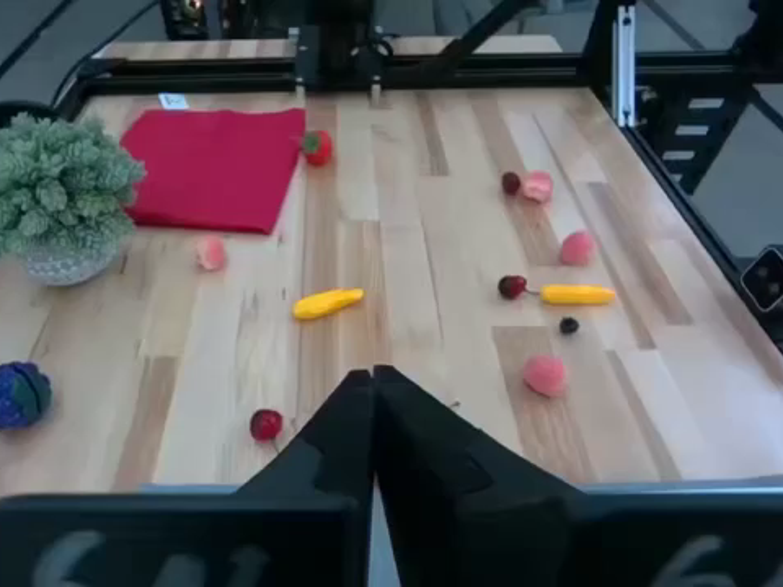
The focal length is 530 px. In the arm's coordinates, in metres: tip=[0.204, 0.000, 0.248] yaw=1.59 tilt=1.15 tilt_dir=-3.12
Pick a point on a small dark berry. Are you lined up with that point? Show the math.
Small dark berry: at (570, 325)
Going straight down, the gripper lands: below the image
Error right in the image ≈ 0.201 m
Error up in the image ≈ 0.243 m
Image right, in the arm's axes = (cos(yaw), sin(yaw)) = (cos(1.59), sin(1.59)) = (-0.019, 1.000)
Image up, in the arm's axes = (-sin(yaw), cos(yaw)) = (-1.000, -0.019)
Move = error right × image right + error up × image up = 0.201 × (-0.019, 1.000) + 0.243 × (-1.000, -0.019) = (-0.247, 0.196) m
Target = tip + move = (0.204, 0.000) + (-0.247, 0.196) = (-0.043, 0.196) m
Length of the move = √((-0.247)² + 0.196²) = 0.315 m
Lined up (within 0.02 m)? 0.315 ≥ 0.02, so no
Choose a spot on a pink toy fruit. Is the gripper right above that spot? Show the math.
Pink toy fruit: at (545, 367)
Going straight down, the gripper lands: below the image
Error right in the image ≈ 0.164 m
Error up in the image ≈ 0.193 m
Image right, in the arm's axes = (cos(yaw), sin(yaw)) = (cos(1.59), sin(1.59)) = (-0.019, 1.000)
Image up, in the arm's axes = (-sin(yaw), cos(yaw)) = (-1.000, -0.019)
Move = error right × image right + error up × image up = 0.164 × (-0.019, 1.000) + 0.193 × (-1.000, -0.019) = (-0.196, 0.160) m
Target = tip + move = (0.204, 0.000) + (-0.196, 0.160) = (0.008, 0.160) m
Length of the move = √((-0.196)² + 0.160²) = 0.253 m
Lined up (within 0.02 m)? 0.253 ≥ 0.02, so no
